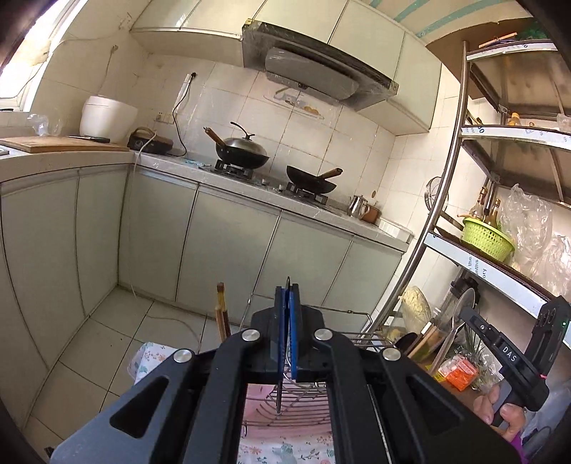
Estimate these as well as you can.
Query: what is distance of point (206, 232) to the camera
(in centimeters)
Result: About 97 centimeters
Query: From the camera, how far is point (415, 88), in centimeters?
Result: About 101 centimeters
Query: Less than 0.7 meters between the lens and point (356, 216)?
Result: No
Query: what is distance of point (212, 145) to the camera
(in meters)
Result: About 1.35 meters
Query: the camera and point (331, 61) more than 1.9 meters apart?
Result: No
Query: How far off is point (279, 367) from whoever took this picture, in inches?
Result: About 3 inches
